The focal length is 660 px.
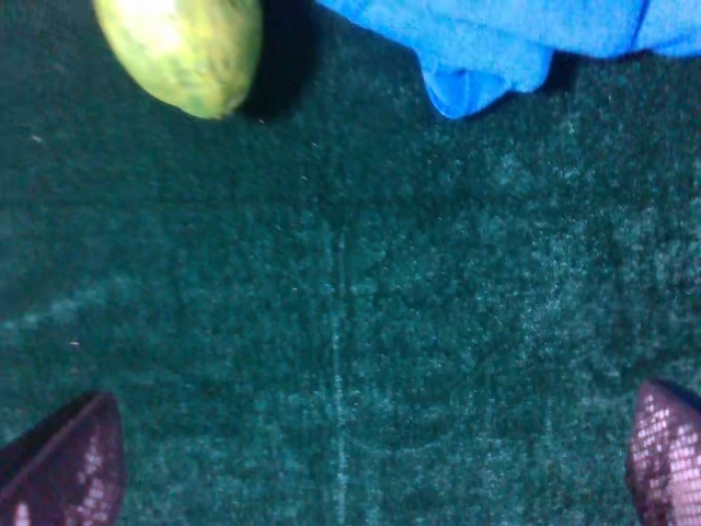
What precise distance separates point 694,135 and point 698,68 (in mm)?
29

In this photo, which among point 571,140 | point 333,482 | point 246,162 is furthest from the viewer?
point 333,482

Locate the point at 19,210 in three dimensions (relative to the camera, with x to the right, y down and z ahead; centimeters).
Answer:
(-17.6, -3.0, 35.6)

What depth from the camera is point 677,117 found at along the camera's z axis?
0.977ft

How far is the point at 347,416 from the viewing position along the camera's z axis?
0.357 meters

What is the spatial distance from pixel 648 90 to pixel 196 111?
0.201m

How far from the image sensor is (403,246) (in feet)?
1.084

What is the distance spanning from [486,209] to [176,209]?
0.517ft

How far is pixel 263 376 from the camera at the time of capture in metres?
0.359

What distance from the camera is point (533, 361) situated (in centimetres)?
33.5

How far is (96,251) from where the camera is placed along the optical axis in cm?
35.5

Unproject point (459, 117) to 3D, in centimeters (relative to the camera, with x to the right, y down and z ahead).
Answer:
(5.2, -7.0, 31.2)

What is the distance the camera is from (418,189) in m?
0.322

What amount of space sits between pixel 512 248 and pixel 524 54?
94 millimetres

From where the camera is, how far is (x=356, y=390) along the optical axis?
1.157ft

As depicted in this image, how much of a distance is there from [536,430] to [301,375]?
0.125m

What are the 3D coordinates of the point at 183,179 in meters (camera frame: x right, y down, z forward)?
(-0.084, -0.045, 0.339)

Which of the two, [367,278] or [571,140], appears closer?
[571,140]

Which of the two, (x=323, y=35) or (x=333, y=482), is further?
(x=333, y=482)

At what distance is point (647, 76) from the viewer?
0.969ft

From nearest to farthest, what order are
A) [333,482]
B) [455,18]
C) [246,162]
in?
[455,18] → [246,162] → [333,482]

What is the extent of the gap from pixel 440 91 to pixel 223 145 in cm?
11.0

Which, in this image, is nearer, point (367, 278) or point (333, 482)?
point (367, 278)
